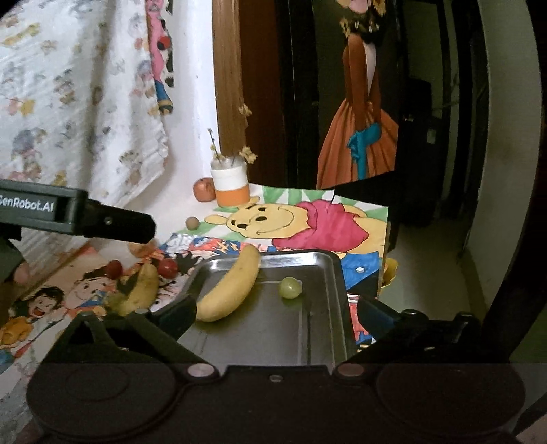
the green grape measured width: 0.028 meters
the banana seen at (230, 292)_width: 0.035 meters
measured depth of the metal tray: 0.254 meters
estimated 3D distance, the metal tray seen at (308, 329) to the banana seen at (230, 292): 0.096 meters
